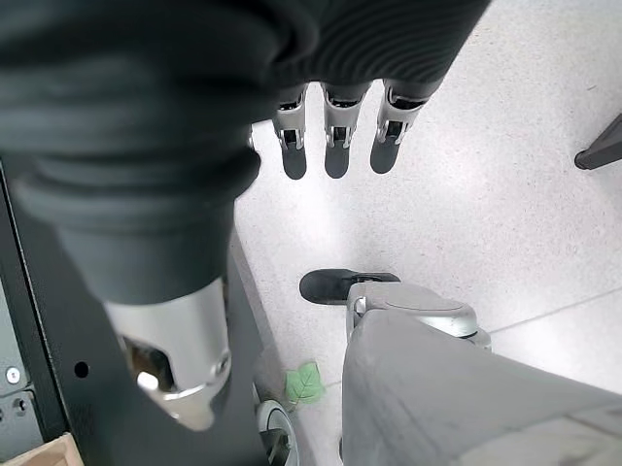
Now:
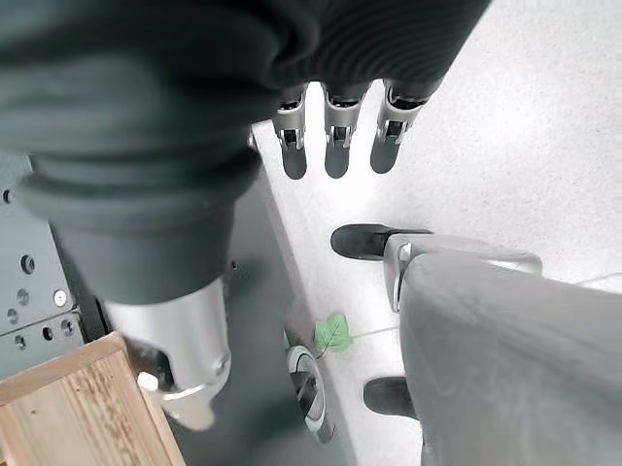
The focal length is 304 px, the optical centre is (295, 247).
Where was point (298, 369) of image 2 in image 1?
[269, 427]
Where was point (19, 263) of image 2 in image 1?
out of view
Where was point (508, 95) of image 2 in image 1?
[450, 154]
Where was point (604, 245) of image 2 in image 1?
[547, 283]
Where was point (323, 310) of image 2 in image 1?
[293, 359]
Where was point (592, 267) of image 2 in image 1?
[538, 304]
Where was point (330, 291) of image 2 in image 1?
[301, 338]
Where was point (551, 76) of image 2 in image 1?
[484, 137]
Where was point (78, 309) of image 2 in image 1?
[32, 386]
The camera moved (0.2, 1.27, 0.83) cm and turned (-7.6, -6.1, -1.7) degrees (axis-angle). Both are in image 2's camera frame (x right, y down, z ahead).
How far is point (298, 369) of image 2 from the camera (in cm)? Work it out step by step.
Match in image 1: (269, 427)
Lens distortion: small
With the camera's turn undone = (269, 427) rotated by (7.6, 6.1, 1.7) degrees = (298, 375)
Shift in y = 375 - 369 = 6 px, too small to triangulate
Depth by eye ≈ 49.1 cm
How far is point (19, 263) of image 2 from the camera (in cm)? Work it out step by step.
Match in image 1: out of view, so can't triangulate
Depth by eye ≈ 20.1 cm
